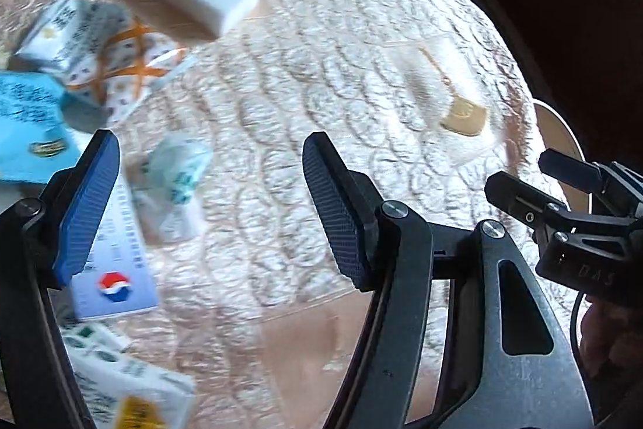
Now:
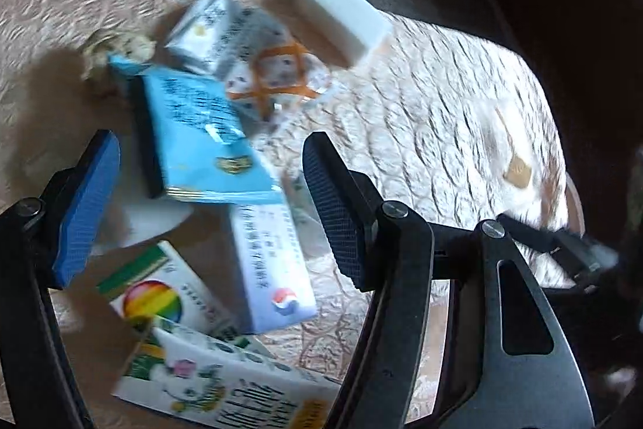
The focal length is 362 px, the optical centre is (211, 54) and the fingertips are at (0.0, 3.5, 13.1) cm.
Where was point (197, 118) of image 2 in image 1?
[14, 108]
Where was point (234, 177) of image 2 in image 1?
[47, 160]
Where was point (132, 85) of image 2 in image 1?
out of view
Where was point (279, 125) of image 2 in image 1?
[116, 108]
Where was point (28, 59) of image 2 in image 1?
out of view
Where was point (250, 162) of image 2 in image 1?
[64, 144]
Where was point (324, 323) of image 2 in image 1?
[196, 316]
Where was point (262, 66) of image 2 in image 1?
[107, 55]
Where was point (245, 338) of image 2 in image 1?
[87, 327]
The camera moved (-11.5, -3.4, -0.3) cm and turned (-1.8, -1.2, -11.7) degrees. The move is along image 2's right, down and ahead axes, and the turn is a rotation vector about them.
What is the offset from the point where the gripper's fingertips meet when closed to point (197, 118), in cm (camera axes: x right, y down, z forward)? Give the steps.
Match in image 1: (14, 108)
Lens distortion: too large to triangulate
Estimated depth ≈ 20.3 cm
Right of the camera = (x - centre x) × depth / focal length = (197 - 211) × 20.3 / 362 = -0.8 cm
Down from the camera = (y - centre y) × depth / focal length = (118 - 54) × 20.3 / 362 = 3.6 cm
From the fingertips = (right, down, depth) - fingertips = (-0.8, 3.6, 20.3) - (0.0, 3.5, 13.1) = (-0.8, 0.1, 7.2) cm
Would the fingertips close on that exact spot? no
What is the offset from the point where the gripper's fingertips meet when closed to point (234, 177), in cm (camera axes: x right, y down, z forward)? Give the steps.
Match in image 1: (47, 160)
Lens distortion: too large to triangulate
Estimated depth ≈ 19.0 cm
Right of the camera ≈ 1.3 cm
Down from the camera ≈ 6.8 cm
From the fingertips = (right, down, depth) - fingertips = (1.3, 6.8, 19.0) - (0.0, 3.5, 13.1) = (1.3, 3.3, 5.9) cm
Would the fingertips close on that exact spot? no
